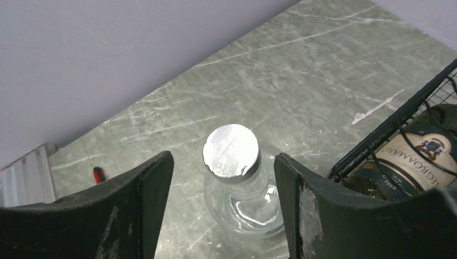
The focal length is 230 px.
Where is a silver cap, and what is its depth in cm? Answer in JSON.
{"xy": [230, 148], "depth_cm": 13.2}
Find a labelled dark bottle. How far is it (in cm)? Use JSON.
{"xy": [405, 175], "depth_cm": 24.6}
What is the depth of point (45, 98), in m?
0.388
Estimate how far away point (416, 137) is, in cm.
26.6
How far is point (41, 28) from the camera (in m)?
0.317
